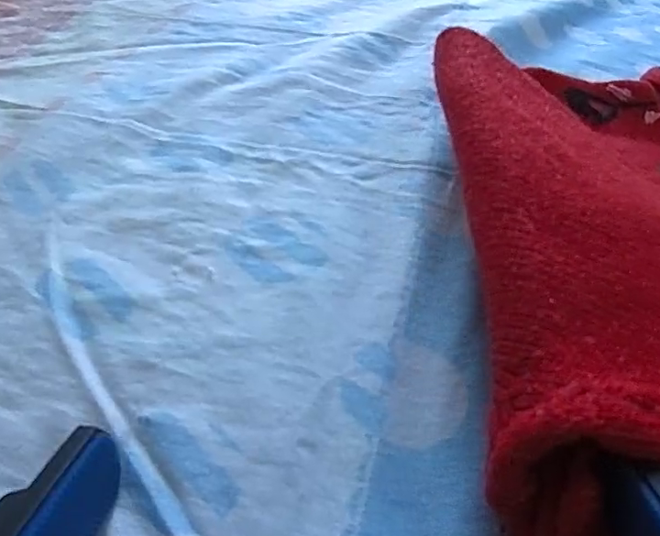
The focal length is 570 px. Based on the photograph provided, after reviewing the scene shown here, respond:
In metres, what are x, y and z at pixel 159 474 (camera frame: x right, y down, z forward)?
(-0.036, 0.044, 0.110)

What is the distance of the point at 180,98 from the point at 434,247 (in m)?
0.125

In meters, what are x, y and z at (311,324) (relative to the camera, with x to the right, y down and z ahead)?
(-0.005, 0.014, 0.142)

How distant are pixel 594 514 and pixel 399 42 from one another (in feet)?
0.787

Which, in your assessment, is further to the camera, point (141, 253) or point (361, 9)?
point (361, 9)

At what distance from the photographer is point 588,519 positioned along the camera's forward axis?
3.59 inches

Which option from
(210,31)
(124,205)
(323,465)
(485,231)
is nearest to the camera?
(323,465)

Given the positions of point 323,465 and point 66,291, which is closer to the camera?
point 323,465

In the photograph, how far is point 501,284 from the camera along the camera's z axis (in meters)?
0.124

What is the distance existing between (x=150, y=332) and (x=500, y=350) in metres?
0.084

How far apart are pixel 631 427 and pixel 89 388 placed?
0.383ft

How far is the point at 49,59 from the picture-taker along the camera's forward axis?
0.243 m

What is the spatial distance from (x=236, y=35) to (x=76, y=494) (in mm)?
240

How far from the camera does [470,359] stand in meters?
0.137

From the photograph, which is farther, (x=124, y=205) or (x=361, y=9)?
(x=361, y=9)

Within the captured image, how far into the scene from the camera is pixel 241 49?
256 mm

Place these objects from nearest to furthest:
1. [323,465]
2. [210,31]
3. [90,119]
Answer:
[323,465]
[90,119]
[210,31]

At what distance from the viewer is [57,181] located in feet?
0.576

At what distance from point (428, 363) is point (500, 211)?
0.140 feet

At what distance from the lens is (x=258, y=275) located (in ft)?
0.502

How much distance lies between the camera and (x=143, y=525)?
10.1 cm

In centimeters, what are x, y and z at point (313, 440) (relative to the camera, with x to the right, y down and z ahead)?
(-0.4, 3.8, 11.9)

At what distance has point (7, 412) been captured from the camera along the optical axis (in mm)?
115
